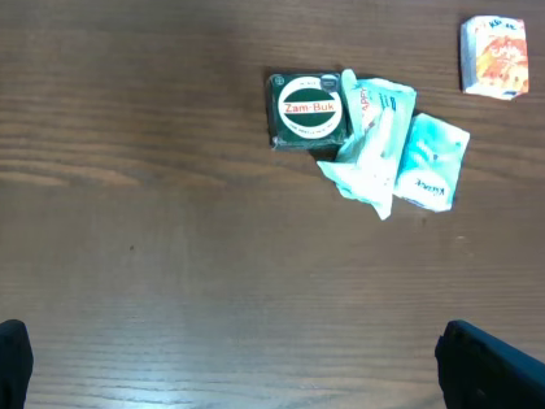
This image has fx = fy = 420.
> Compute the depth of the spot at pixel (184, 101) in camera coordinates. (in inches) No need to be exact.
15 inches
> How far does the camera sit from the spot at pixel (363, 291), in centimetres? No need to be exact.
38 centimetres
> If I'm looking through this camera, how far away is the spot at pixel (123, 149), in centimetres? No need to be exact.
35 centimetres
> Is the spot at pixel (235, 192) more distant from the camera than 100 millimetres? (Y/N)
Y
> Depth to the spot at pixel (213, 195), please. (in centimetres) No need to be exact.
36 centimetres
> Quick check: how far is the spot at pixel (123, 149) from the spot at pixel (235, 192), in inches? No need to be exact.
4 inches
